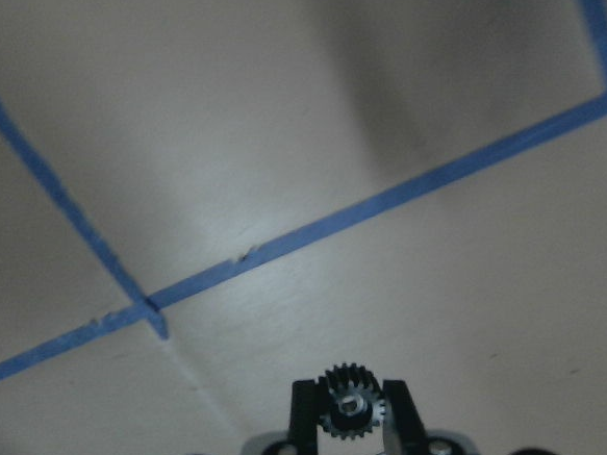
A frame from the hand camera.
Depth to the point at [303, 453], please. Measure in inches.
roughly 4.4 in
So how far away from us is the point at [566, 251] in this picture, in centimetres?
roughly 22.0 cm
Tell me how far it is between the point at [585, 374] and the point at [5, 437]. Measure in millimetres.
roughly 330 mm
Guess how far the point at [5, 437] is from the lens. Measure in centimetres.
roughly 28.5 cm
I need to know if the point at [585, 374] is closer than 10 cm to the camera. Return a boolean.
false
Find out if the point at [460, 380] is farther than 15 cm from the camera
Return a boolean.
true
